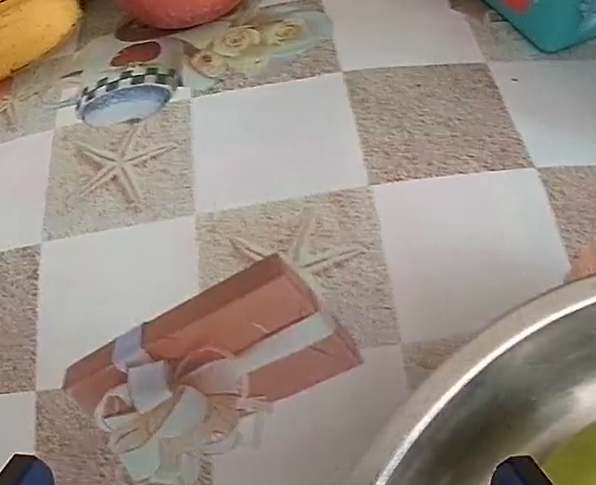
<question>Depth difference? the surface at <437, 12> vs. the surface at <111, 389>. Tell me briefly.</question>
<answer>The range offset of the surface at <437, 12> beyond the surface at <111, 389> is 7.1 cm.</answer>
<question>Depth difference? the surface at <536, 44> vs. the surface at <290, 350>. Tell me briefly.</question>
<answer>The range offset of the surface at <536, 44> beyond the surface at <290, 350> is 5.2 cm.</answer>
<question>Depth difference? the surface at <248, 215> vs. the surface at <482, 467>. Tell me briefly.</question>
<answer>The range offset of the surface at <248, 215> beyond the surface at <482, 467> is 5.7 cm.</answer>
<question>Guess how far the surface at <90, 469> is from the lens. Tell me briefly.</question>
<answer>In this image, the depth of the surface at <90, 469> is roughly 17.0 cm.</answer>
